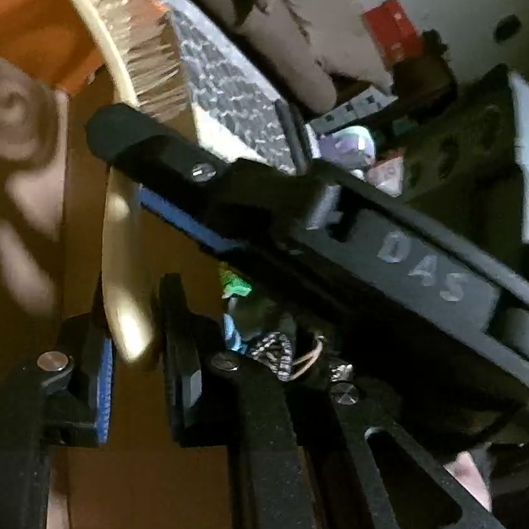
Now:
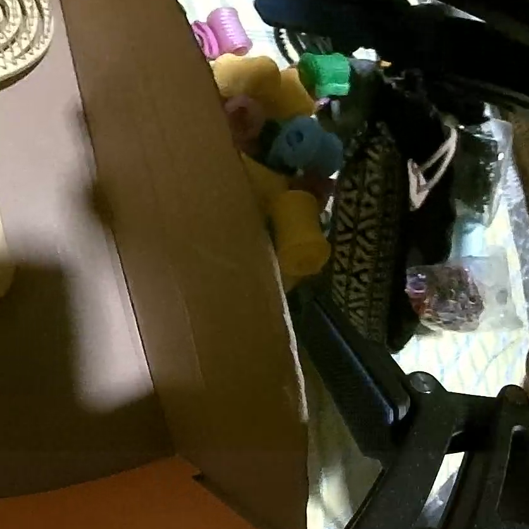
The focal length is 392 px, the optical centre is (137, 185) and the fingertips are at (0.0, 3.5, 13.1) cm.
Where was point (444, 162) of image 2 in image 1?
[307, 364]
